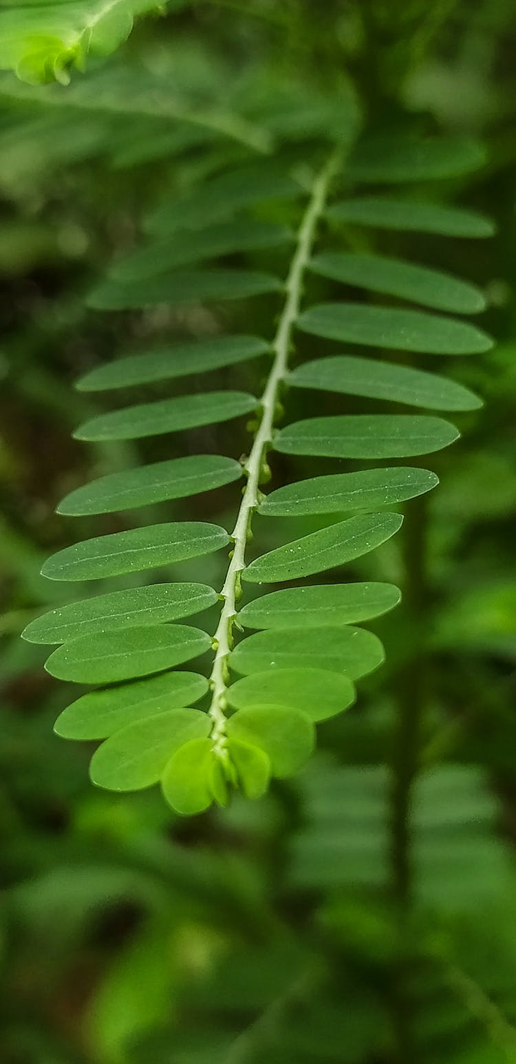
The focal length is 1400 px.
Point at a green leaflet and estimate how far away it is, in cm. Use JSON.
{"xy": [393, 329], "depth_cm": 12.3}
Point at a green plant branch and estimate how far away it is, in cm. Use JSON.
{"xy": [264, 440], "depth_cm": 11.3}
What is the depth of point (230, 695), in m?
0.092
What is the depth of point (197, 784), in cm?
8.8
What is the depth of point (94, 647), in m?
0.096
